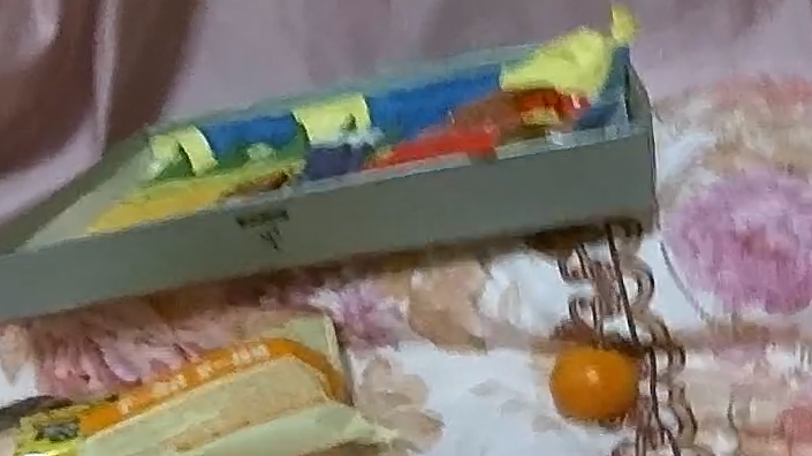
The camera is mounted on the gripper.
If a push sent the yellow bar sliding toward the small orange fruit at <593, 384>, which direction would it head from the camera's viewpoint, right or left?
Answer: Right.
Is this statement true or false: the yellow bar is not to the right of the small orange fruit at <593, 384>?
Answer: True.
With 12 o'clock as straight ahead, which is closer to the direction of the cream-and-orange wafer packet at <230, 430> for a viewer in front of the camera looking back at it: 3 o'clock or 9 o'clock?
Answer: 3 o'clock.
